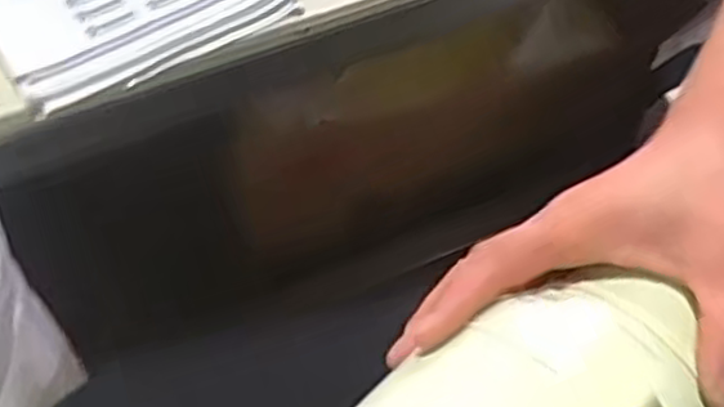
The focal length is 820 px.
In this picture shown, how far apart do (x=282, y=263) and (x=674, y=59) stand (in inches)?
19.52

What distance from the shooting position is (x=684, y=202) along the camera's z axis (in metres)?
0.345

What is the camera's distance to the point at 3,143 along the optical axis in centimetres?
55.8

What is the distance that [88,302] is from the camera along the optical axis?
0.926 metres

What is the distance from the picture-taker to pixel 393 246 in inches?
40.44

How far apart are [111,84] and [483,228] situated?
59.6cm

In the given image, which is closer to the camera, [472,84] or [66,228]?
[66,228]

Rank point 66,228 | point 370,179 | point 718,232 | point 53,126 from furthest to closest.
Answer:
1. point 370,179
2. point 66,228
3. point 53,126
4. point 718,232

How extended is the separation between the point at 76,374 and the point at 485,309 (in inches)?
12.22

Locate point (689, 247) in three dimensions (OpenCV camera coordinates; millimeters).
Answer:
(131, 17, 338)

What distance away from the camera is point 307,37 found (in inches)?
23.88

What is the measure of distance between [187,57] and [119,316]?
1.558 ft

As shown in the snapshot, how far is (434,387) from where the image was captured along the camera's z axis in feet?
1.029

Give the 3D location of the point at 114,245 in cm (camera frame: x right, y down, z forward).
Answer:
(-27.8, 4.6, 90.7)

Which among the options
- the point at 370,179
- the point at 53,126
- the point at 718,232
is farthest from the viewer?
the point at 370,179

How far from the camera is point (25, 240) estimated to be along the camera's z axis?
852 mm

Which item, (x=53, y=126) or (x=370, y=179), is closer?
(x=53, y=126)

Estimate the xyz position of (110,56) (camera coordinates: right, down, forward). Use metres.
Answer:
(-0.176, -0.103, 0.554)

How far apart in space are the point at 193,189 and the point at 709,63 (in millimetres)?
625

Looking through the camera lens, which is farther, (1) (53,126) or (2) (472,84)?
(2) (472,84)

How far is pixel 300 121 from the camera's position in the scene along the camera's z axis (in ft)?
2.945

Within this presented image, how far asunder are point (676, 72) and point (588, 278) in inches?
19.48

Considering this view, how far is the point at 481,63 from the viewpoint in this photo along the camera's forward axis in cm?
96.0
